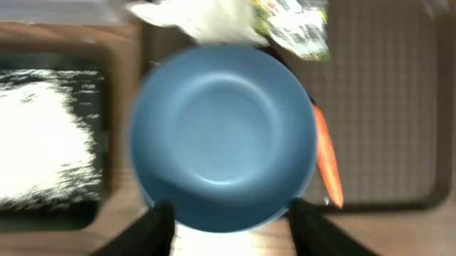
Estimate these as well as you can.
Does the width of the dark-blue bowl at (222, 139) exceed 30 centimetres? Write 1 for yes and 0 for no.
0
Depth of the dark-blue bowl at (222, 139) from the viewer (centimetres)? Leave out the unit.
28.9
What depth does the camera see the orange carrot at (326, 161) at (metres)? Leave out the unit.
0.282
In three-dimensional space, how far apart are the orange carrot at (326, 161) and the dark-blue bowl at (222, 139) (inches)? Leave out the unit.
5.1
